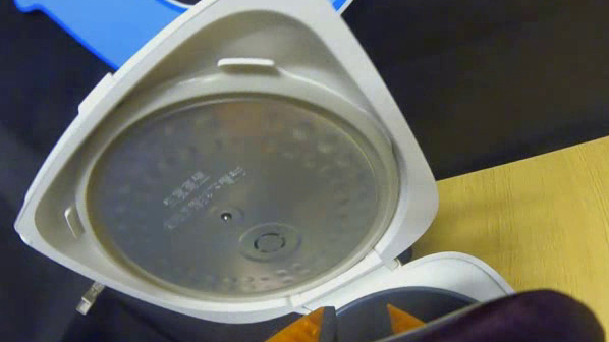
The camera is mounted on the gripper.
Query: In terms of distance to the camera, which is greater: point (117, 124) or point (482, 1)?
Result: Point (482, 1).
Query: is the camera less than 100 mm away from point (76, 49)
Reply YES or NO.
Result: NO.
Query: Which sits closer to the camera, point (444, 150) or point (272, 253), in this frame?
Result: Point (272, 253).
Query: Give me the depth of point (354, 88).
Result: 141 mm.
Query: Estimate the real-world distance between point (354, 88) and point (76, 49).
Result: 241 mm.
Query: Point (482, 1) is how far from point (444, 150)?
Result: 235 mm.
